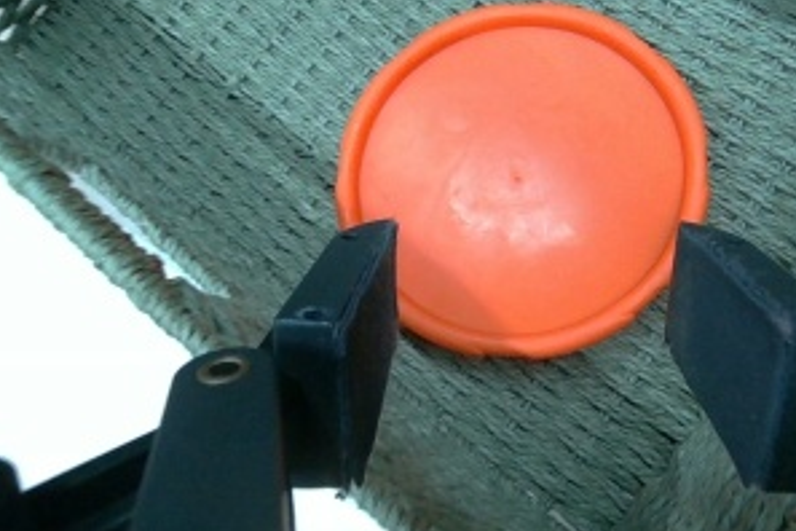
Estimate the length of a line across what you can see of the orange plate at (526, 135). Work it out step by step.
Actual span ≈ 14.7 cm
Edges: (432, 28), (623, 326)
Span in pixels = √((623 − 432)² + (326 − 28)²) = 354 px
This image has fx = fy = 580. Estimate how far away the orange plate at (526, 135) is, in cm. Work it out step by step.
Distance = focal length × actual span / span in pixels = 580 × 14.7 / 354 = 24.1 cm
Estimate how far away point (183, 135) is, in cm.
28.1
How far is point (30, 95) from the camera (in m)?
0.25
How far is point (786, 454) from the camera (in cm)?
7.5
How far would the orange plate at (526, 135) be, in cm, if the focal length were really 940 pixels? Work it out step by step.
Distance = focal length × actual span / span in pixels = 940 × 14.7 / 354 = 39.0 cm
